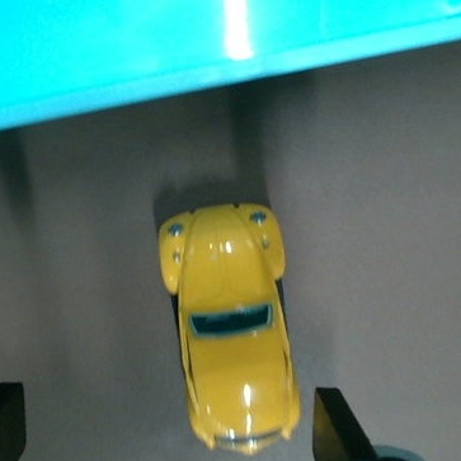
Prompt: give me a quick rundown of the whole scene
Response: A small yellow toy car sits on a plain grey surface, casting a soft shadow. A shiny bright cyan object runs across the top of the view, and dark gripper fingers show at the lower left and lower right.

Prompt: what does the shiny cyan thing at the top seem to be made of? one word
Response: Plastic

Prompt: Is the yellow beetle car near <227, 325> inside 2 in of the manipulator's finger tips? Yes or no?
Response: yes

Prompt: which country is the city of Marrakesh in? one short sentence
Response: Marrakesh is in Morocco.

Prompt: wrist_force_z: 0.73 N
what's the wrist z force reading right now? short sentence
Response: The wrist z force reads 0.73 N.

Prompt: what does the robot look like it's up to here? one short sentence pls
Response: It looks like the gripper is lining up to pick up a small toy car.

